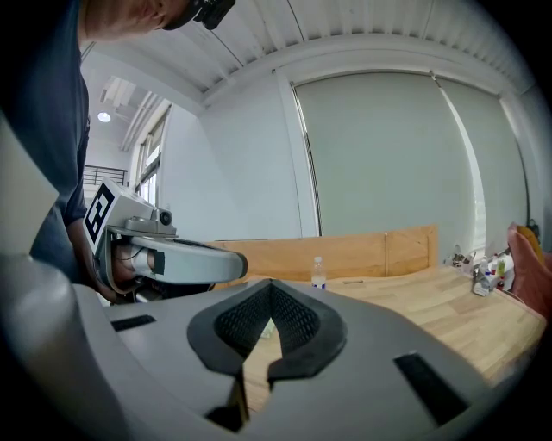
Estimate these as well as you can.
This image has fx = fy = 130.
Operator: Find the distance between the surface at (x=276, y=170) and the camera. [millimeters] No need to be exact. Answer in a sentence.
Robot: The distance from the camera to the surface at (x=276, y=170) comes out to 991 mm.
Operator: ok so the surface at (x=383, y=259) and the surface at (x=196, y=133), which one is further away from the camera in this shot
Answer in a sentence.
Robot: When the surface at (x=383, y=259) and the surface at (x=196, y=133) are compared by camera distance, the farther is the surface at (x=196, y=133).
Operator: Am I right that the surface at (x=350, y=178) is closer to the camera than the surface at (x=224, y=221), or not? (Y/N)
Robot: Y
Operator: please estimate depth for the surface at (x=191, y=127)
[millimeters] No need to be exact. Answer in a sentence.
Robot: From where the picture was taken, the surface at (x=191, y=127) is about 1428 mm away.
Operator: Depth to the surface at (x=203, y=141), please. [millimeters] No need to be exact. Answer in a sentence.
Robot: The distance between the lens and the surface at (x=203, y=141) is 1313 mm.
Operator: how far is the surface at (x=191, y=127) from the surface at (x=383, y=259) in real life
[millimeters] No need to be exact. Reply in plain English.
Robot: Straight-line distance, the surface at (x=383, y=259) to the surface at (x=191, y=127): 2521 mm.
